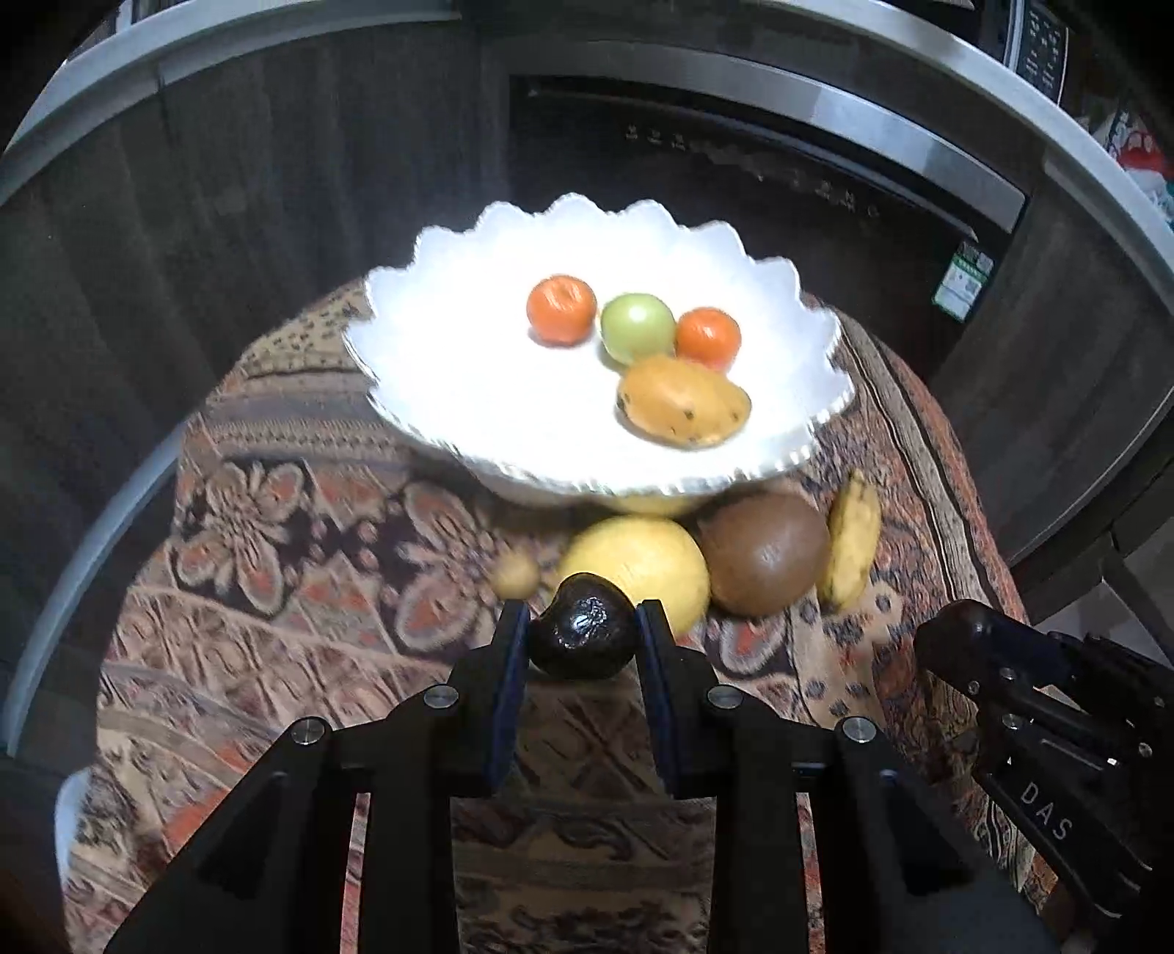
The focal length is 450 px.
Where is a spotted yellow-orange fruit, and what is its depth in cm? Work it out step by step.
Pixel: (684, 402)
Edge pixels: (618, 384), (746, 422)
Size in the image = √((746 - 618)² + (422 - 384)²) = 134 px
Physical size ≈ 7.1 cm
Depth = focal length × physical size / size in the image = 450 × 7.1 / 134 = 23.8 cm
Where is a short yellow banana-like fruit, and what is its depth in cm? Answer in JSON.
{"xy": [852, 540], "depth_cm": 19.9}
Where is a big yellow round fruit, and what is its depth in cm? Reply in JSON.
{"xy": [639, 562], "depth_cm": 16.0}
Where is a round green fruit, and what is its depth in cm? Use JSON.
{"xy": [637, 327], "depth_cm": 25.1}
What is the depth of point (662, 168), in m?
0.401
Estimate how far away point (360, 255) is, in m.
0.419
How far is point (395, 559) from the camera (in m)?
0.203
